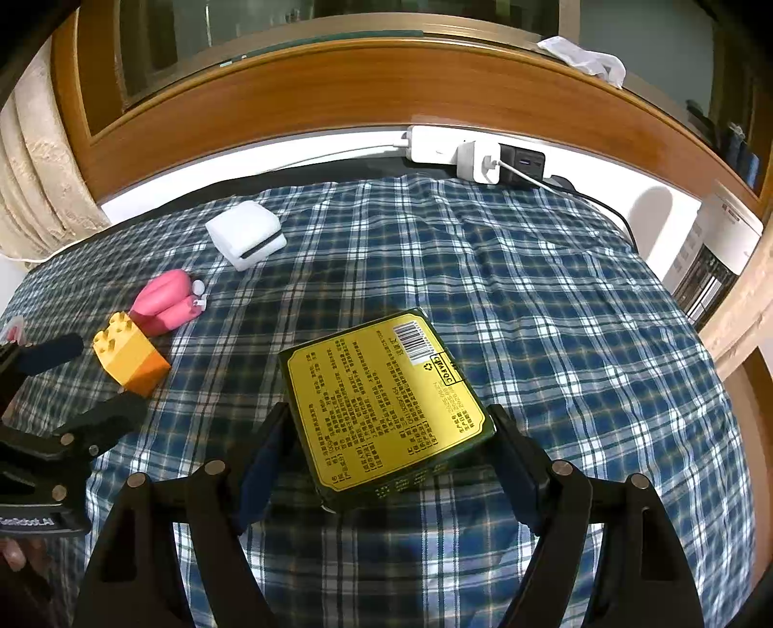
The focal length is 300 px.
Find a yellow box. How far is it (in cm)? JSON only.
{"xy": [387, 406], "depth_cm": 9.9}
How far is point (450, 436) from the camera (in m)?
0.091
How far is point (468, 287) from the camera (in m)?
0.180
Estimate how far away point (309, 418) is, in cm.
9.8
